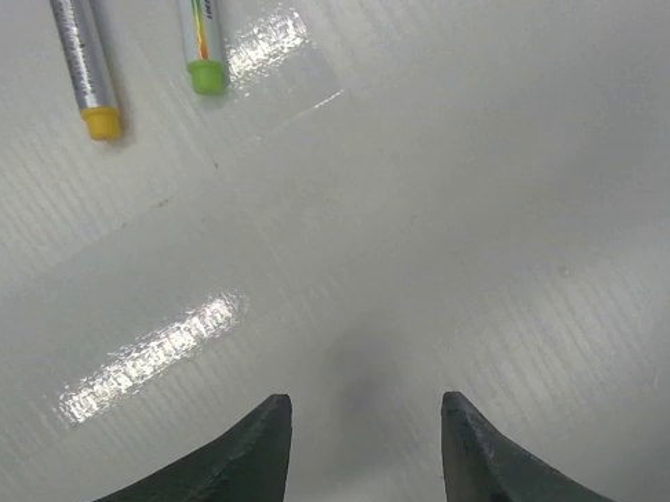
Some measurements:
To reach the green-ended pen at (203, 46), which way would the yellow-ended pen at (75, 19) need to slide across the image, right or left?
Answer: Right.
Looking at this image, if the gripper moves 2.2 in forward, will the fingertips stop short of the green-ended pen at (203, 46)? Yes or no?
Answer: Yes.
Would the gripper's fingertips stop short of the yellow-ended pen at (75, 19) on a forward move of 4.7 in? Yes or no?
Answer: No.
